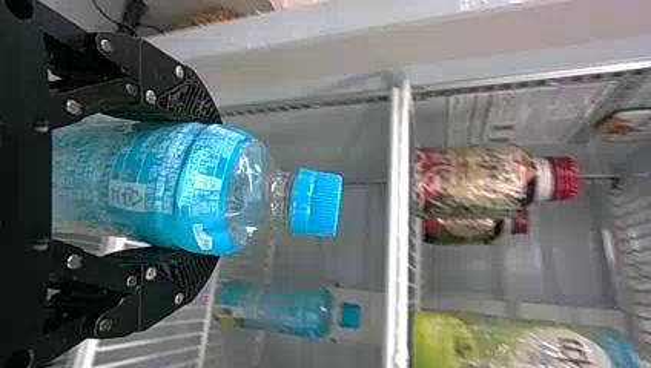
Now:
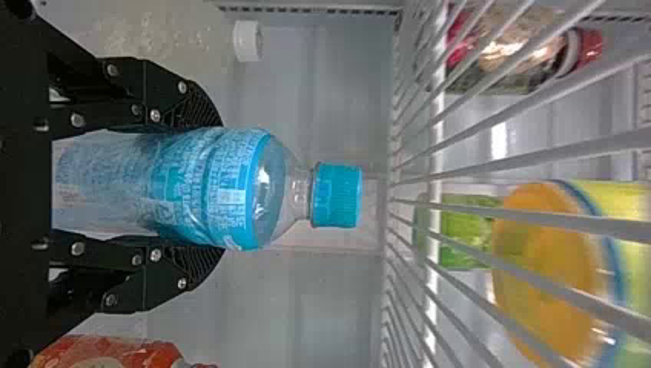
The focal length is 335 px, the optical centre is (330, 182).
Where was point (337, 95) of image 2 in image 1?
[384, 234]
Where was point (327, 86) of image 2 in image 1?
[378, 228]
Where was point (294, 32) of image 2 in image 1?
[356, 194]
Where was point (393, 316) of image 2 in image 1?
out of view
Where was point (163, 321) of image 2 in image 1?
out of view
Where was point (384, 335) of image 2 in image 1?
out of view
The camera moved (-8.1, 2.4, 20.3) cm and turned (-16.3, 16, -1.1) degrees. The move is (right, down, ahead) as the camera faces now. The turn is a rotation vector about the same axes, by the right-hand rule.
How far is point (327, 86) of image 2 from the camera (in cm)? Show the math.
Match in image 1: (378, 228)
Lens distortion: small
Without the rotation = (378, 228) rotated by (16.3, -16, 1.1) degrees = (283, 131)
Disparity in y = 131 - 86 = 45 px
Pixels from centre = 131 - 182 = -51 px
Depth = (focal length · move down - pixels from centre · move ahead) / disparity = (335 · 2.4 - (-51) · 20.3) / 45 = (804 - (-1035.3)) / 45 = 1839.3 / 45 = 40.9 cm
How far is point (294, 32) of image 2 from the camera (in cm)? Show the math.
Match in image 1: (356, 194)
Lens distortion: small
Without the rotation = (356, 194) rotated by (16.3, -16, 1.1) degrees = (261, 95)
Disparity in y = 95 - 32 = 63 px
Pixels from centre = 95 - 182 = -87 px
Depth = (focal length · move down - pixels from centre · move ahead) / disparity = (335 · 2.4 - (-87) · 20.3) / 63 = (804 - (-1766.1)) / 63 = 2570.1 / 63 = 40.8 cm
